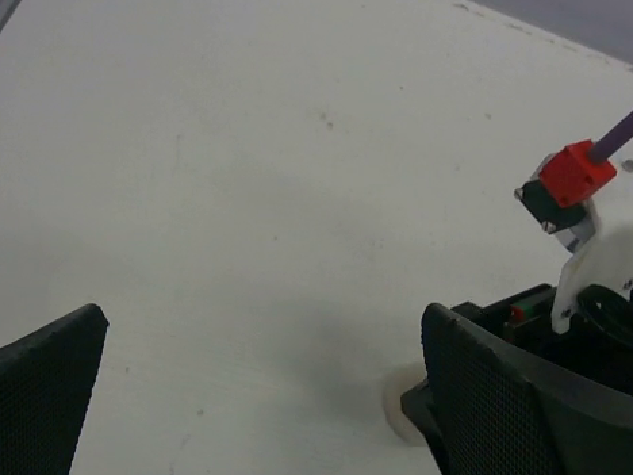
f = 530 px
distance from camera to the spot at (94, 460)? (in inches) Write numbers in words. -> Thirteen inches.
depth from camera for the spot at (329, 291)
(in inches) Write numbers in words. -> Seventeen inches.
The spot at (256, 341) closer than the spot at (345, 157)? -> Yes.
Estimate the distance between the camera and the spot at (4, 0). (in inches) Write numbers in words. -> Eighteen inches.
How far is the spot at (456, 242) from where the picture was taken? (in inches) Write numbers in words. -> Nineteen inches.
If I'm looking through this camera, how far away is the spot at (298, 275)? (in inches) Write numbers in words. -> Seventeen inches.
